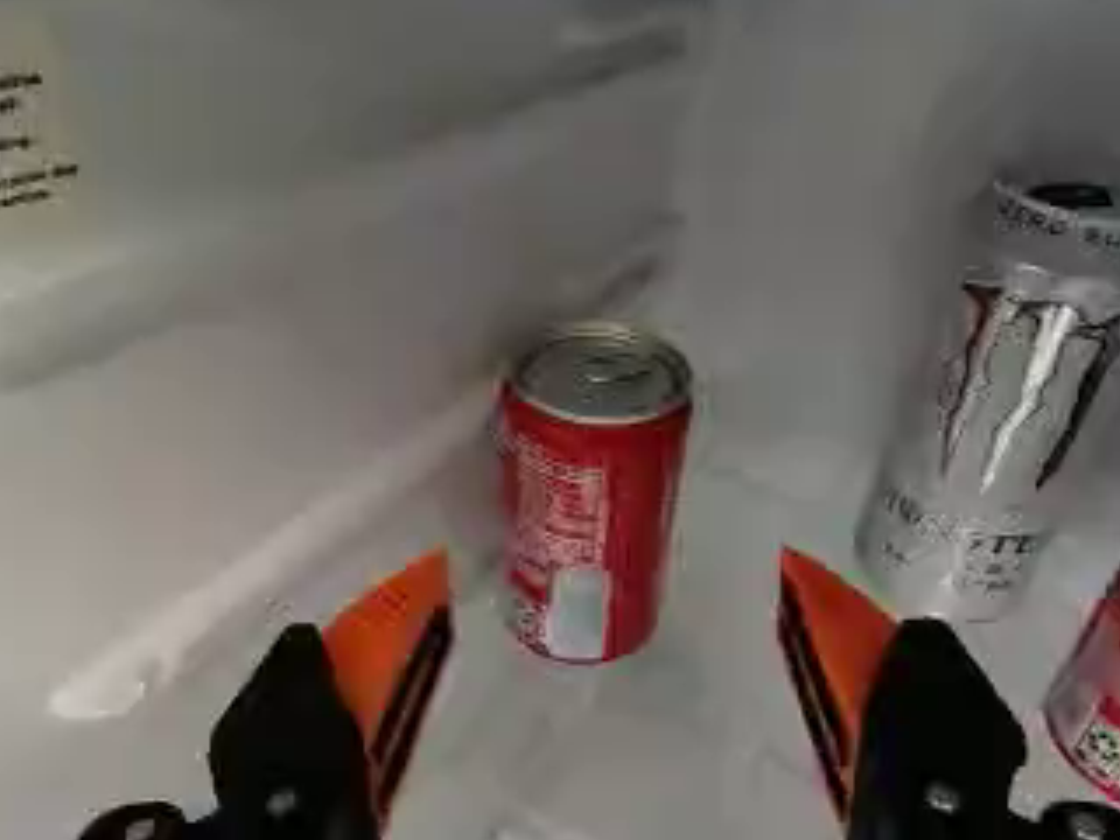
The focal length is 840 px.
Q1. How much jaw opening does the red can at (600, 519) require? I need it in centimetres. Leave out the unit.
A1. 5.2

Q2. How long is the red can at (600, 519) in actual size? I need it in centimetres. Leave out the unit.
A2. 11.1

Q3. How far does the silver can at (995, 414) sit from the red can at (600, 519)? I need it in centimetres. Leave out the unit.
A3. 12.5

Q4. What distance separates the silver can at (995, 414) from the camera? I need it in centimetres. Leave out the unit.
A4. 25.6

